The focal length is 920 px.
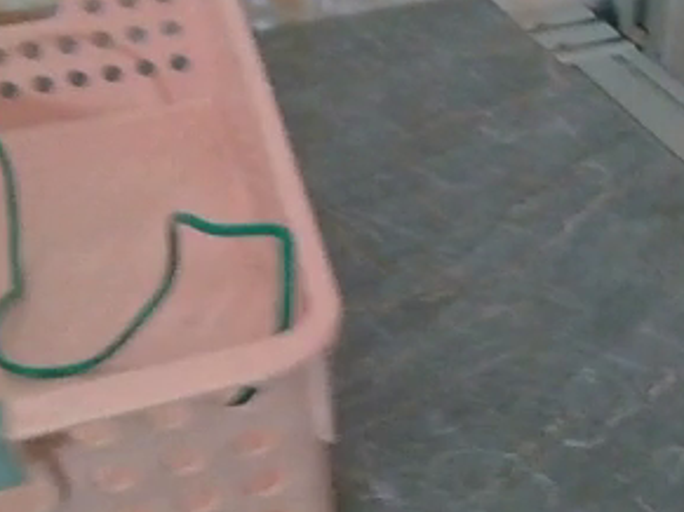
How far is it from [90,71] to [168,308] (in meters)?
0.153

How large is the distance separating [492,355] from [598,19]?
323 millimetres

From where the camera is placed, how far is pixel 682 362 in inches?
11.07

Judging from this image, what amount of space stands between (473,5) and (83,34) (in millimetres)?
217

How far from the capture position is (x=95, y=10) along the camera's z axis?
0.419m

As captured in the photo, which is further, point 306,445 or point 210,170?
point 210,170

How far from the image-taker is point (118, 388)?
17.9cm

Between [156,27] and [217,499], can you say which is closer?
[217,499]

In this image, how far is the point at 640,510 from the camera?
0.238m

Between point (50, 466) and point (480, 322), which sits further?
point (480, 322)

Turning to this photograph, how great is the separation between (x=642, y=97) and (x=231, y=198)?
0.224m

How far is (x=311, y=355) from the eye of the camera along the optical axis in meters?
0.182

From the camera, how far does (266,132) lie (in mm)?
257

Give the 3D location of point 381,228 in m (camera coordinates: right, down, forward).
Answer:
(0.016, -0.010, 0.358)

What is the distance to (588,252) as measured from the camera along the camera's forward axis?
0.332 m

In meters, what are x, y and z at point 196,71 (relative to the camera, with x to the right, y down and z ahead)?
(-0.064, -0.083, 0.436)

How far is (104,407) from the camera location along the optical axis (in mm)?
176
